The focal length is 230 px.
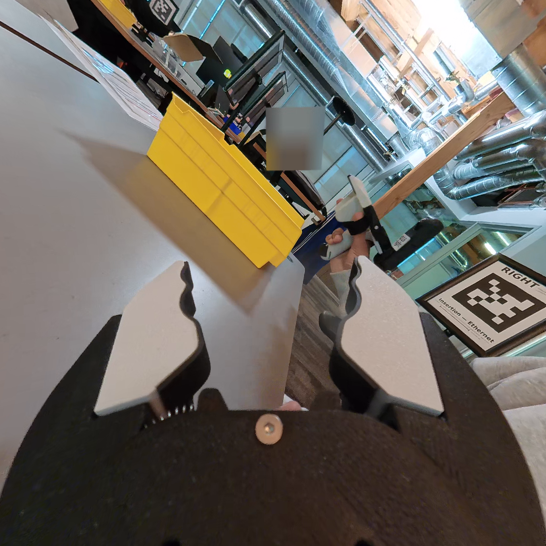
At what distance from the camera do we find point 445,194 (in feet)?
11.830

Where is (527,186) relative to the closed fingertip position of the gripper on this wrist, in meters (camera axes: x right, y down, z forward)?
(3.259, -1.092, 2.789)

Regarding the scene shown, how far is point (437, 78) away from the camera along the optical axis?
322.6 centimetres

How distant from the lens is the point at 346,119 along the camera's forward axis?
9.768 feet

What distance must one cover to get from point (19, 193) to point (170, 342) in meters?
0.187

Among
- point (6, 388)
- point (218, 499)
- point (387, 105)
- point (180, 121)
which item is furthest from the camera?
point (387, 105)

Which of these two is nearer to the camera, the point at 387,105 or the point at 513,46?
the point at 513,46

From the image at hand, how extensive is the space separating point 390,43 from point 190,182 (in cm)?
527.5

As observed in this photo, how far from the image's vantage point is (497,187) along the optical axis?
111.48 inches

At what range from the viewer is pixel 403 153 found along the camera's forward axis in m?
4.426

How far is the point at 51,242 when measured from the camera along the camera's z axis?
154 millimetres

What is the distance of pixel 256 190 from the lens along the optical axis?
35.4cm

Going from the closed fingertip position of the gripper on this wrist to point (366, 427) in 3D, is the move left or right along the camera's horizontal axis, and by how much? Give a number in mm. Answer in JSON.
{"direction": "right", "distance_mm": 22}

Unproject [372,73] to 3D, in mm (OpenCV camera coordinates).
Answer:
(1640, -3297, 3792)

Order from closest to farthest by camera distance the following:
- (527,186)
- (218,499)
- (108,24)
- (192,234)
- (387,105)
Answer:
(218,499) < (192,234) < (108,24) < (527,186) < (387,105)

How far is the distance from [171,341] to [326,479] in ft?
0.185

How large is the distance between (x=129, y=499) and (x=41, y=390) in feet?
0.334

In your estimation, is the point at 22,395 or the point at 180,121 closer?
the point at 22,395

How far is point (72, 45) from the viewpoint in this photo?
0.483m

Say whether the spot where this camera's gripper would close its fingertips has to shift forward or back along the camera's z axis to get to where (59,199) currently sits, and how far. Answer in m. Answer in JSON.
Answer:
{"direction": "forward", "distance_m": 0.040}

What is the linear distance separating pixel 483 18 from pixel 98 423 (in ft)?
10.053

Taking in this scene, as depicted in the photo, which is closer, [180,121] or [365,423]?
[365,423]

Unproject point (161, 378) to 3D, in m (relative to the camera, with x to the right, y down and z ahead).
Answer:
(-0.031, 0.029, 0.064)

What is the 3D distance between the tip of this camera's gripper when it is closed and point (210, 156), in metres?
0.284

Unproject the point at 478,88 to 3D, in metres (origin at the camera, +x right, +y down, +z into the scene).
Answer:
(2.112, -1.899, 2.352)

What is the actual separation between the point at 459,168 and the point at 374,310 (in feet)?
14.043

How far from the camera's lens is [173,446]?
0.047 m
